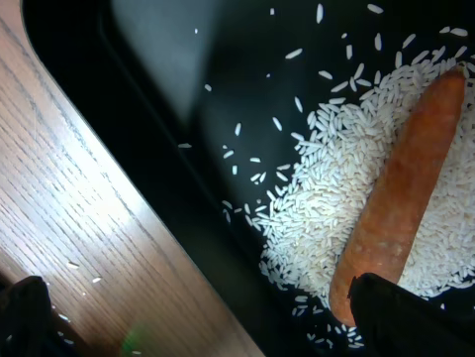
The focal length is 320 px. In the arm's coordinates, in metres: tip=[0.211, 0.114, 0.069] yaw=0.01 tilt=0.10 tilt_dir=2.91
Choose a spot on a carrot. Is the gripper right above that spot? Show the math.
Carrot: pixel (385, 231)
Where the gripper would land: (211, 179)
Error right in the image ≈ 0.081 m
Error up in the image ≈ -0.011 m
Image right, in the arm's axes = (cos(yaw), sin(yaw)) = (cos(0.01), sin(0.01)) = (1.000, 0.010)
Image up, in the arm's axes = (-sin(yaw), cos(yaw)) = (-0.010, 1.000)
Move = error right × image right + error up × image up = 0.081 × (1.000, 0.010) + (-0.011) × (-0.010, 1.000) = (0.081, -0.010) m
New position = tip + move = (0.211, 0.114) + (0.081, -0.010) = (0.292, 0.104) m
Distance to move = √(0.081² + (-0.010)²) = 0.082 m
Lined up (within 0.02 m)? 0.082 ≥ 0.02, so no
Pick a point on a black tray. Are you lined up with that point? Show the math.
Black tray: pixel (130, 60)
Where the gripper would land: (211, 179)
Error right in the image ≈ -0.039 m
Error up in the image ≈ 0.057 m
Image right, in the arm's axes = (cos(yaw), sin(yaw)) = (cos(0.01), sin(0.01)) = (1.000, 0.010)
Image up, in the arm's axes = (-sin(yaw), cos(yaw)) = (-0.010, 1.000)
Move = error right × image right + error up × image up = -0.039 × (1.000, 0.010) + 0.057 × (-0.010, 1.000) = (-0.040, 0.057) m
New position = tip + move = (0.211, 0.114) + (-0.040, 0.057) = (0.171, 0.171) m
Distance to move = √((-0.040)² + 0.057²) = 0.070 m
Lined up (within 0.02 m)? 0.070 ≥ 0.02, so no
